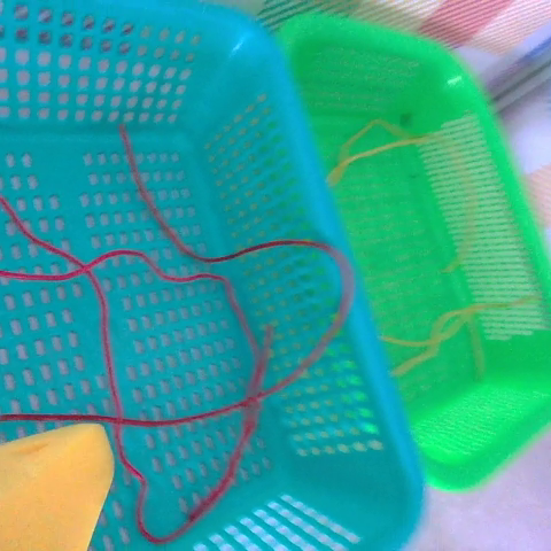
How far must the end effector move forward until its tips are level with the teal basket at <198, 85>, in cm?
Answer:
27.8 cm in the pointing direction.
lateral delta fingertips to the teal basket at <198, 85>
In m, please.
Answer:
That's 0.096 m left.
